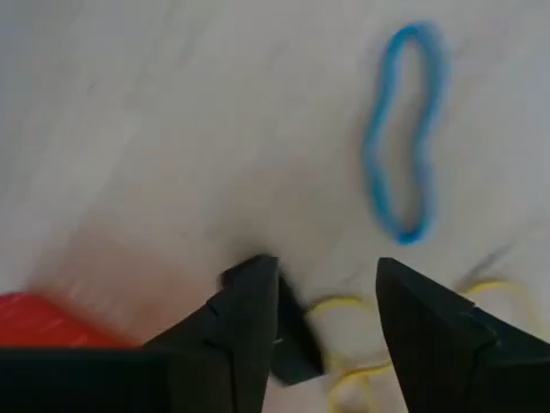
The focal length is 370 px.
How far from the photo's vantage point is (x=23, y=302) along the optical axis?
0.17 metres

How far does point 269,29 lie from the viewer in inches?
5.49

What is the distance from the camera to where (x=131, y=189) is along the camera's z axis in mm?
161

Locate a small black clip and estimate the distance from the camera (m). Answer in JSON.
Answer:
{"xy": [291, 342], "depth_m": 0.151}

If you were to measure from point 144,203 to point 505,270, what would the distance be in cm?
15.0

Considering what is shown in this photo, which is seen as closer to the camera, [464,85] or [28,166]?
[464,85]

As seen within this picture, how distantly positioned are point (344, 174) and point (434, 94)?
0.04m

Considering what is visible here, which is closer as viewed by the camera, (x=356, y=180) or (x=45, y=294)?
(x=356, y=180)

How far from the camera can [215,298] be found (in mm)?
78

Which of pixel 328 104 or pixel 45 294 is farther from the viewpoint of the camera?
pixel 45 294

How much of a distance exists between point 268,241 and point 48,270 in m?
0.10

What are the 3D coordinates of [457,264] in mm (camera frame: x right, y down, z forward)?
(73, 23, 143)

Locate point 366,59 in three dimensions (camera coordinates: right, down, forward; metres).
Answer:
(0.034, -0.054, 0.136)

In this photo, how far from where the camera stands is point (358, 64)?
136 millimetres

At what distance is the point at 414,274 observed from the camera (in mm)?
92

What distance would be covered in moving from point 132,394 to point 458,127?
13.6 centimetres

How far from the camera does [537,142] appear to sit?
13.0cm

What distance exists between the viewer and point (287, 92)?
0.468 ft
